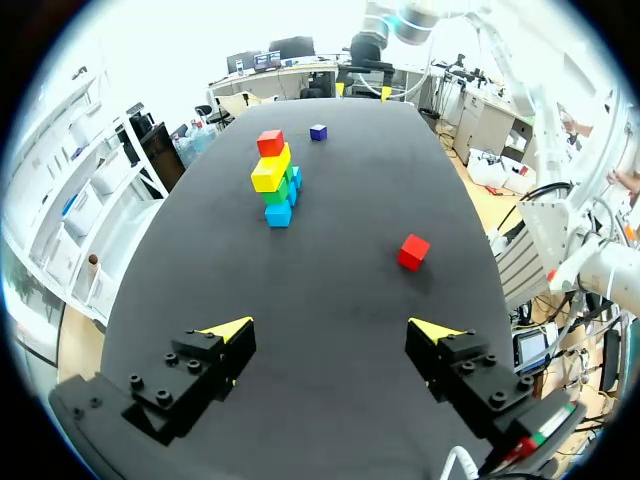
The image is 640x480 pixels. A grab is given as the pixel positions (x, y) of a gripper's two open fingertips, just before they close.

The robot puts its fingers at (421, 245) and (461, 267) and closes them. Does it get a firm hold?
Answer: No

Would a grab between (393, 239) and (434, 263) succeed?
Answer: Yes

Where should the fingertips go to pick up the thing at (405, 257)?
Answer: [[395, 246], [427, 265]]

